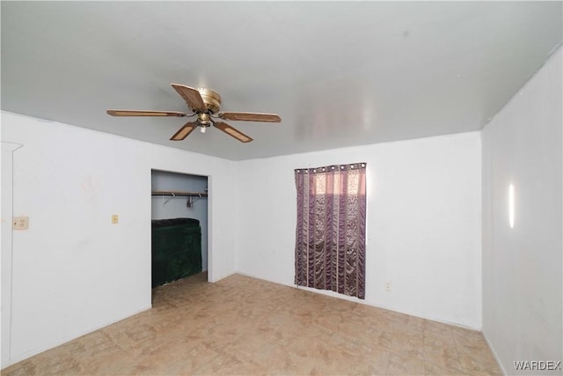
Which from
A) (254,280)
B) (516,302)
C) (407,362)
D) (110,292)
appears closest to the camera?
(516,302)

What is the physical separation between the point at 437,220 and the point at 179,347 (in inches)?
124

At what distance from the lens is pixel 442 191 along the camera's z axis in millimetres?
2699

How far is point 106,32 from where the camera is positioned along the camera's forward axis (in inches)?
39.5

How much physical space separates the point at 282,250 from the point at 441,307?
2.26 meters

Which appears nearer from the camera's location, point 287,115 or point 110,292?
point 287,115

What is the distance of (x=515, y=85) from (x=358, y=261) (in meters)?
2.42

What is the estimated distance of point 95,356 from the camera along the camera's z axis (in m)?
2.12

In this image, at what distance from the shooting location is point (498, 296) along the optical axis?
6.50 feet

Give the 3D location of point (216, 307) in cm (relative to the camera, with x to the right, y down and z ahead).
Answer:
(-87, 161, 305)

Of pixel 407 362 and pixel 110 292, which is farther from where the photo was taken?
pixel 110 292

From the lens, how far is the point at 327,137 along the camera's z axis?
9.14ft

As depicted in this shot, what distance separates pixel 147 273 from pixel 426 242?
3.62 meters

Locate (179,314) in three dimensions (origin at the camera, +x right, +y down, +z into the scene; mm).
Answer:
(-1296, 1601, 2871)

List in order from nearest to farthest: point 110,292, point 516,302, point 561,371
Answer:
point 561,371
point 516,302
point 110,292

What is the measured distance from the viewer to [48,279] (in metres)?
2.23

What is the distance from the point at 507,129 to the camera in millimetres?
1795

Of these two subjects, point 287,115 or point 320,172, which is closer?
point 287,115

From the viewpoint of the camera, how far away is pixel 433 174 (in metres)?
2.76

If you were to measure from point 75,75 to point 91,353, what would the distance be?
2.45 meters

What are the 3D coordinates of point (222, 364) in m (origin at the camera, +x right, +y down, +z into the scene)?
(-0.52, 1.56, 2.00)

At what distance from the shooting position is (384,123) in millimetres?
2262

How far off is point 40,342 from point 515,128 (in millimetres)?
4457
